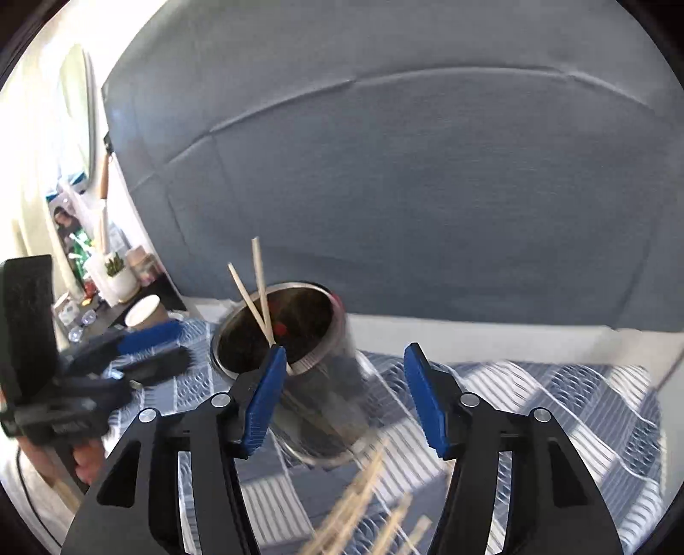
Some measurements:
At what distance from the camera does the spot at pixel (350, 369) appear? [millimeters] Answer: About 181 mm from the camera.
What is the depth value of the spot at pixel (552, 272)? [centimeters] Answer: Close to 23.3 cm.
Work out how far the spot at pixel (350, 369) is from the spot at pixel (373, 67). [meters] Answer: 0.263 m
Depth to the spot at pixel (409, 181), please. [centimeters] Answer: Roughly 24.5 cm from the viewpoint.
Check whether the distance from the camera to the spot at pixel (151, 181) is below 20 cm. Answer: No.
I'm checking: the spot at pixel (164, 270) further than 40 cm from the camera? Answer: Yes.
